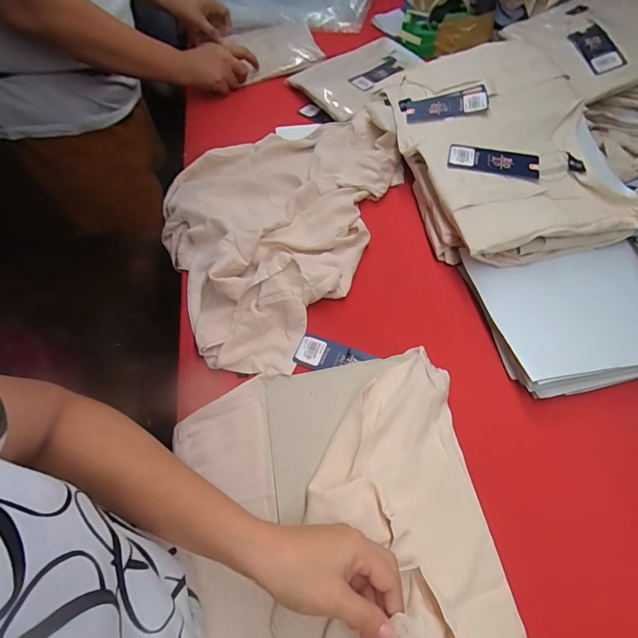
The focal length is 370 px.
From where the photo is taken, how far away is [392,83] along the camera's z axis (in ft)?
2.223

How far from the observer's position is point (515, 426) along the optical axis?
0.441m

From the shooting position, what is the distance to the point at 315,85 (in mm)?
761

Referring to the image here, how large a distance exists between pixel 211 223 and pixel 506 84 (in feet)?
1.676

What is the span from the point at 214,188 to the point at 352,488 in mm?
527

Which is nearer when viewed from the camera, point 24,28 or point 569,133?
point 569,133

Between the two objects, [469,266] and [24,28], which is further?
[24,28]

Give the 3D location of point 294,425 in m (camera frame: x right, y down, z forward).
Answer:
(-0.029, 0.124, 0.429)

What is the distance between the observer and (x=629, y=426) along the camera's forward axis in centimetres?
41.1

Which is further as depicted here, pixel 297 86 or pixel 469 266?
pixel 297 86

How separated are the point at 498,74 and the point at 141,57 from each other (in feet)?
1.926

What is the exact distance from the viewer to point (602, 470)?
40.6 centimetres

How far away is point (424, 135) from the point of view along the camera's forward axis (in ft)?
1.871

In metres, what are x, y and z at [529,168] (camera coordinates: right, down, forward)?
(0.289, -0.206, 0.507)

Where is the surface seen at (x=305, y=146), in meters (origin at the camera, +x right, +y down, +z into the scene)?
(-0.026, -0.317, 0.679)

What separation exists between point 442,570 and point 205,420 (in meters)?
0.290

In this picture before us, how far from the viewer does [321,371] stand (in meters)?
0.463

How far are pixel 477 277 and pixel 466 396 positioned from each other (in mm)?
169

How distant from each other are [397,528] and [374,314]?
261 millimetres

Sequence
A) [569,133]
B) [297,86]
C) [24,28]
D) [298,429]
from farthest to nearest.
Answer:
[297,86]
[24,28]
[569,133]
[298,429]

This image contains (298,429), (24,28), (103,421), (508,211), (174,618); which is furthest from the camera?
(24,28)

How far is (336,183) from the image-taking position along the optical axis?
1.972ft

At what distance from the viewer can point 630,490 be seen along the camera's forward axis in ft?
1.295
